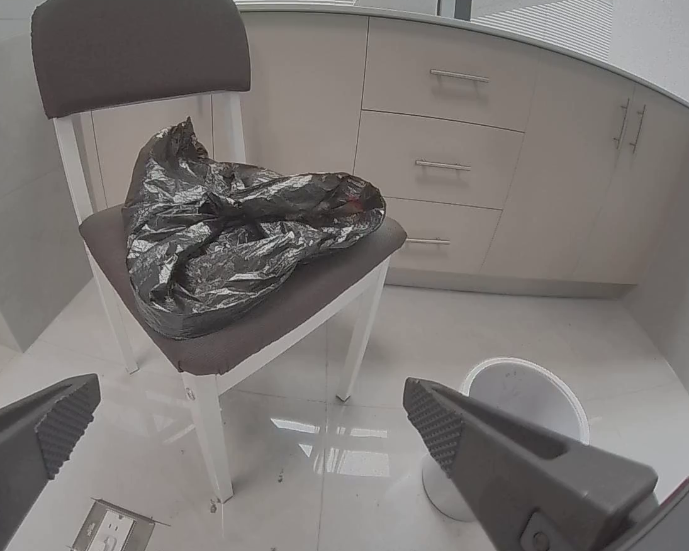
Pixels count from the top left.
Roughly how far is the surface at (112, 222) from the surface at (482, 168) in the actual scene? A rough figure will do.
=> 35 in
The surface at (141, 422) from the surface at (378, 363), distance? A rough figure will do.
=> 23 in
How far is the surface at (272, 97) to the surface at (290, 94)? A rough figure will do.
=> 2 in
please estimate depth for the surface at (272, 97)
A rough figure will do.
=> 28 in
